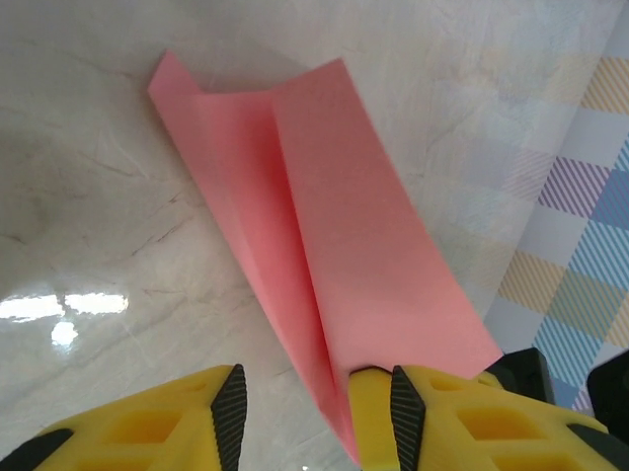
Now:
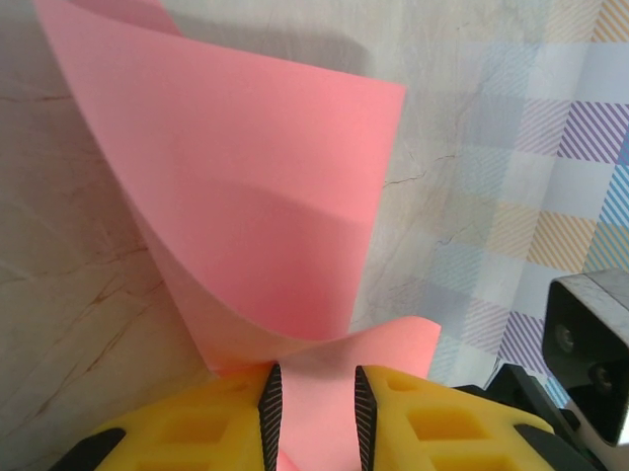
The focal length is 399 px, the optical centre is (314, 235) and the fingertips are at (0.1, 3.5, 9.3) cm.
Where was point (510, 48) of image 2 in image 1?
[485, 100]
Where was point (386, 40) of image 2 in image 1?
[372, 81]
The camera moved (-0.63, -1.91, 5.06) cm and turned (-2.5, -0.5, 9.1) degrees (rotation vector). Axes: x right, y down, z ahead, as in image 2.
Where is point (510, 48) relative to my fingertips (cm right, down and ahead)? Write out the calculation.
Match in image 1: (485, 100)
Lens distortion: small
With the camera's turn undone = (485, 100) rotated by (2.5, 0.5, -9.1) degrees = (467, 53)
Disparity in x = 467 - 510 = -43 px
Pixels from centre = 467 - 314 = 153 px
Depth = (focal length · move right - pixels from centre · move ahead) / disparity = (399 · (-0.63) - 153 · 5.06) / (-43) = (-251.37 - 774.18) / (-43) = -1025.55 / (-43) = 23.8 cm
Right of the camera ≈ 11.8 cm
Down from the camera ≈ -11.3 cm
Offset = (right, down, depth) - fingertips = (11.8, -11.3, 23.8) - (0.1, 3.5, 9.3) = (11.7, -14.8, 14.5) cm
Between the fingers? no
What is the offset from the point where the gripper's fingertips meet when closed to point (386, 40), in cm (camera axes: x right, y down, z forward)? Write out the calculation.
Match in image 1: (372, 81)
Lens distortion: small
With the camera's turn undone = (372, 81) rotated by (2.5, 0.5, -9.1) degrees = (350, 53)
Disparity in x = 350 - 386 = -36 px
Pixels from centre = 350 - 314 = 36 px
Depth = (focal length · move right - pixels from centre · move ahead) / disparity = (399 · (-0.63) - 36 · 5.06) / (-36) = (-251.37 - 182.16) / (-36) = -433.53 / (-36) = 12.0 cm
Right of the camera = (x - centre x) · depth / focal length = (386 - 314) · 12.0 / 399 = 2.2 cm
Down from the camera = (y - centre y) · depth / focal length = (40 - 235) · 12.0 / 399 = -5.9 cm
Offset = (right, down, depth) - fingertips = (2.2, -5.9, 12.0) - (0.1, 3.5, 9.3) = (2.1, -9.4, 2.7) cm
Between the fingers? no
